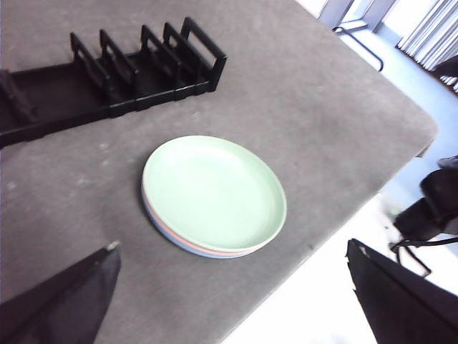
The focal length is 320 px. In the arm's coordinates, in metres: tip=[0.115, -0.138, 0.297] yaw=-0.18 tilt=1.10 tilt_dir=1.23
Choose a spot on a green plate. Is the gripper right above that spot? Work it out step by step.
Green plate: at (213, 193)
Where the gripper would land: below the image
Offset right in the image ≈ 0.050 m
Offset up in the image ≈ 0.235 m
Image right, in the arm's axes = (cos(yaw), sin(yaw)) = (cos(-0.18), sin(-0.18)) = (0.984, -0.179)
Image up, in the arm's axes = (-sin(yaw), cos(yaw)) = (0.179, 0.984)
Move = offset right × image right + offset up × image up = 0.050 × (0.984, -0.179) + 0.235 × (0.179, 0.984) = (0.091, 0.222) m
Goal = tip + move = (0.115, -0.138) + (0.091, 0.222) = (0.206, 0.084) m
Length of the move = √(0.091² + 0.222²) = 0.240 m
Lined up (within 0.02 m)? 0.240 ≥ 0.02, so no
